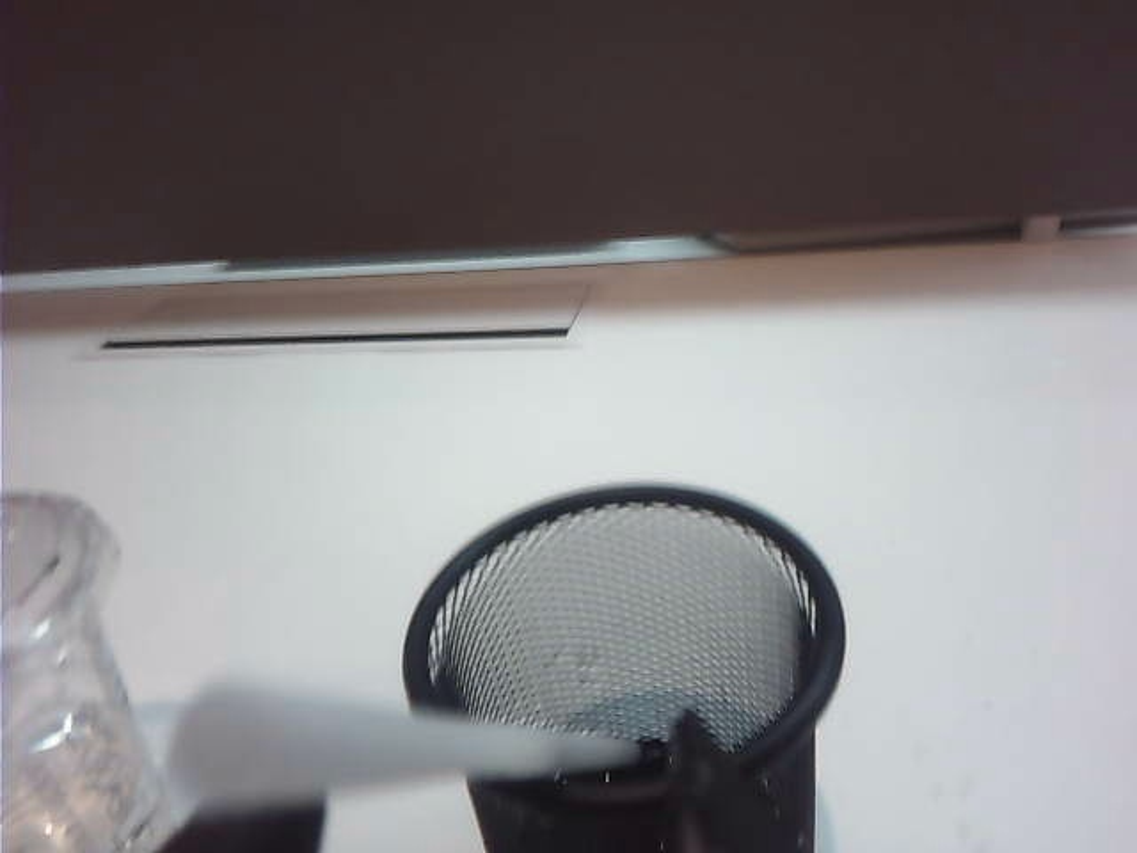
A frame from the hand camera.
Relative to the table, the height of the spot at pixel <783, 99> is 11.4 centimetres.
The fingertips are 14.1 centimetres off the table.
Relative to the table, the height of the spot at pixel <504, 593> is 8.4 centimetres.
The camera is 22.0 centimetres above the table.
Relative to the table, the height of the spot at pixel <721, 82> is 12.9 centimetres.
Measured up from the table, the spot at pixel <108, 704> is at 6.6 centimetres.
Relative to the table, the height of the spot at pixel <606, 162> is 8.1 centimetres.
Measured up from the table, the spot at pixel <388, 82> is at 15.2 centimetres.
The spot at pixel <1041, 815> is 0.0 centimetres above the table.
